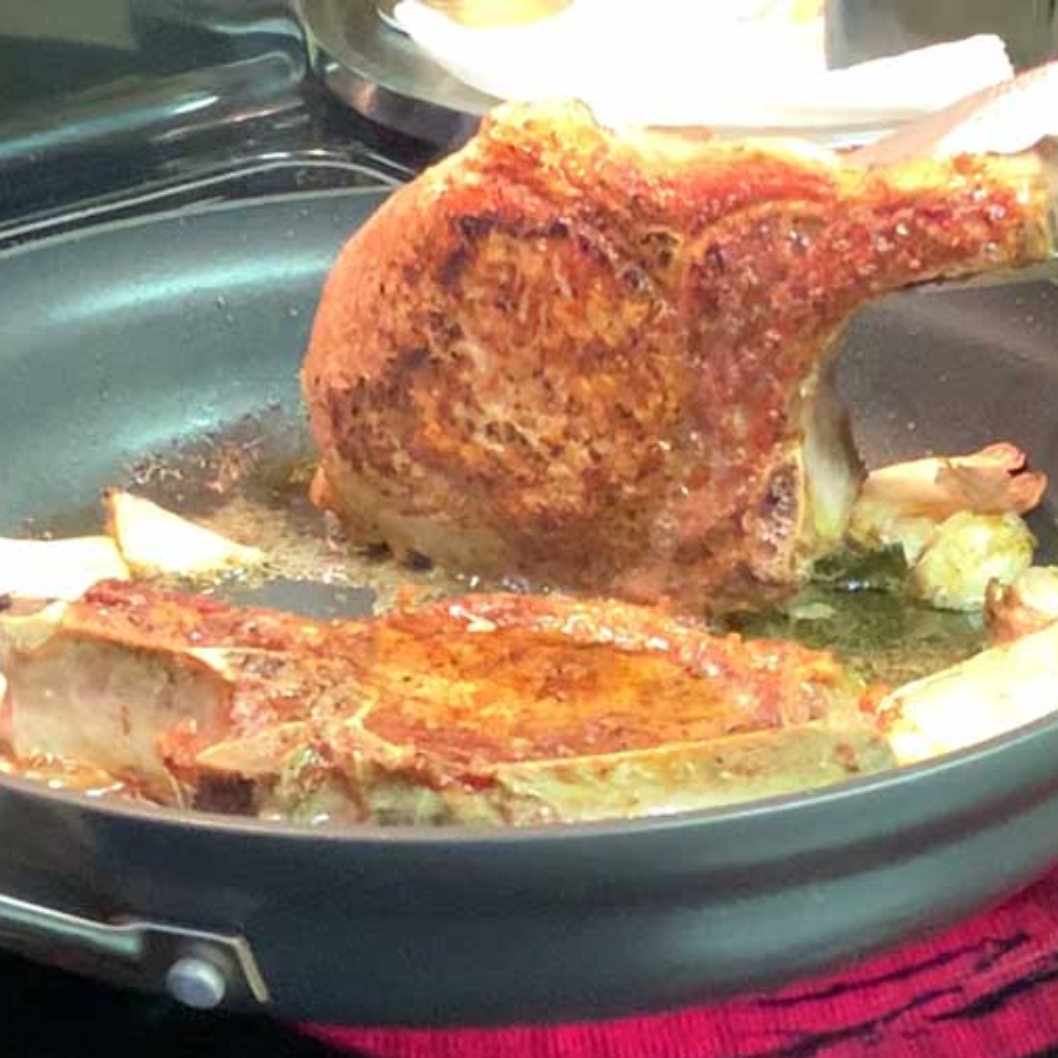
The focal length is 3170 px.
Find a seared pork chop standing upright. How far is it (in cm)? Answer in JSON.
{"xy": [628, 348], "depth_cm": 65.9}
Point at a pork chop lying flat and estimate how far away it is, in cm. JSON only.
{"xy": [425, 709], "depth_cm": 57.5}
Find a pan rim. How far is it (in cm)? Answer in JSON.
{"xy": [484, 837], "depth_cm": 50.4}
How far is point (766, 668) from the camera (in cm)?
58.7
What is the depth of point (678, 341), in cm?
65.6
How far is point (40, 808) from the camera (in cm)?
52.1
